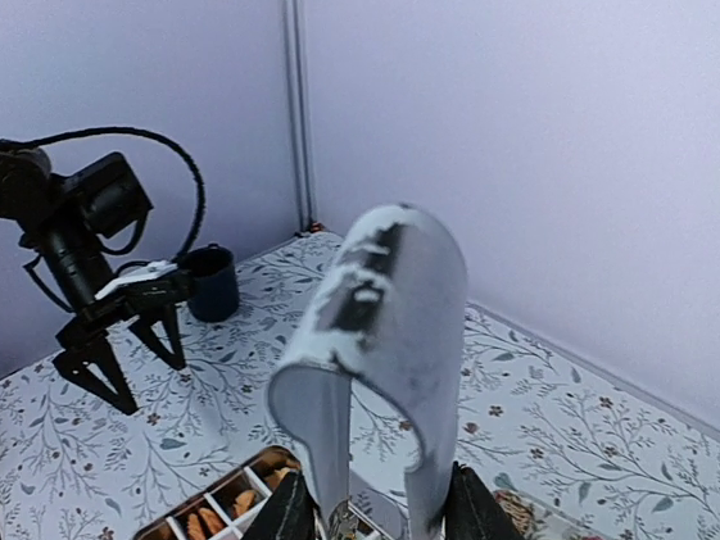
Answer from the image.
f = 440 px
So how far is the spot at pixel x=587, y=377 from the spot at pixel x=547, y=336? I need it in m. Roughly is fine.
~0.10 metres
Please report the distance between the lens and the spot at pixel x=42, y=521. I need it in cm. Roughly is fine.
~34 centimetres
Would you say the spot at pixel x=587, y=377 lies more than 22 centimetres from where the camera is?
yes
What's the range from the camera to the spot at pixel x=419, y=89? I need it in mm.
~588 millimetres
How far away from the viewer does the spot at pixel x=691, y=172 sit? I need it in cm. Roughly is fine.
~36 centimetres
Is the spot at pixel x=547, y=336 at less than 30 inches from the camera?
yes
